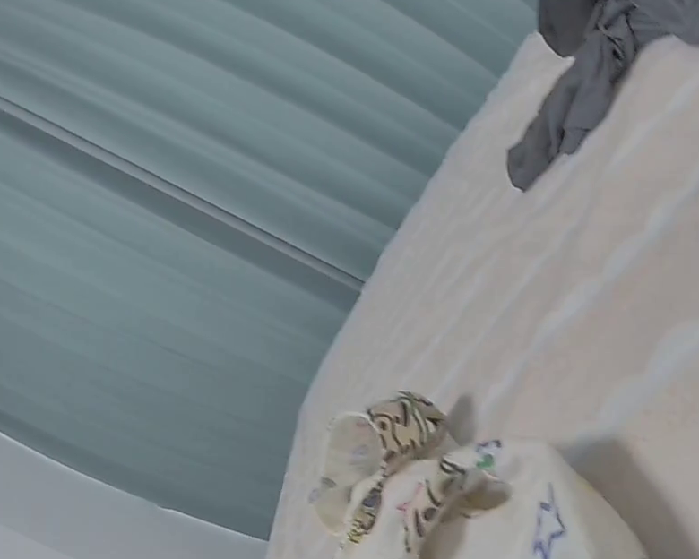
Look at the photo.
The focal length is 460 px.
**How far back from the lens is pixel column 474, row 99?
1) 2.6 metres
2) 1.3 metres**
2

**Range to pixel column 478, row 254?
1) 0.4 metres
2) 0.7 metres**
1

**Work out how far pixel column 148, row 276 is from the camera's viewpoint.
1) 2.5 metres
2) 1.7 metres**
2

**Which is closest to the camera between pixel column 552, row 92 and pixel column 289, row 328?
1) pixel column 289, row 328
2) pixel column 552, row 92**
2

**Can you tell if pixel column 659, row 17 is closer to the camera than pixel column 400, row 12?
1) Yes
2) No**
1

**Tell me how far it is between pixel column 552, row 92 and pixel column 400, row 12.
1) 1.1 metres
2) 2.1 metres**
1

